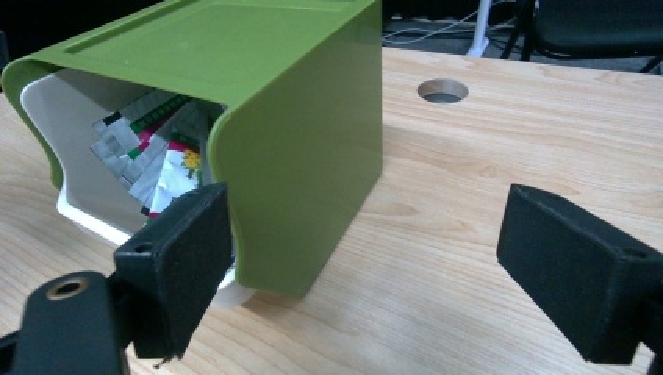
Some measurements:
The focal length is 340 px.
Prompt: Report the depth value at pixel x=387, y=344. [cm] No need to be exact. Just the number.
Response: 18

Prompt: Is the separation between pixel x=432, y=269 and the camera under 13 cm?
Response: no

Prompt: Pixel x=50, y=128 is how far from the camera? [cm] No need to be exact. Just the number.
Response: 18

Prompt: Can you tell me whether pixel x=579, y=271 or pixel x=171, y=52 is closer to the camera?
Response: pixel x=579, y=271

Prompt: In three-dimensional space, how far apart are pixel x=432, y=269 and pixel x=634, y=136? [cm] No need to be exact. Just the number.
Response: 21

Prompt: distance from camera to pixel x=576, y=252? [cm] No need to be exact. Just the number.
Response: 7

